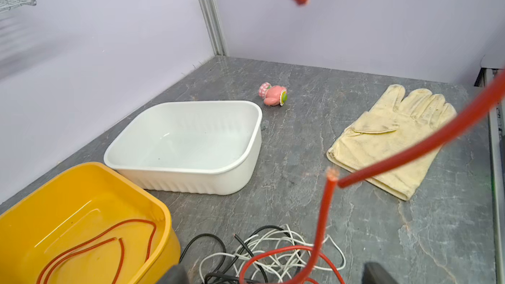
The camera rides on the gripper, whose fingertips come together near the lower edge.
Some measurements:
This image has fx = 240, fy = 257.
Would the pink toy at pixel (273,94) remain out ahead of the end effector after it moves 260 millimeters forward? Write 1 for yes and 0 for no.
1

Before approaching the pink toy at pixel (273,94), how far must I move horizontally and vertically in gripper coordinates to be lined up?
Move 12 millimeters to the right and 61 millimeters down.

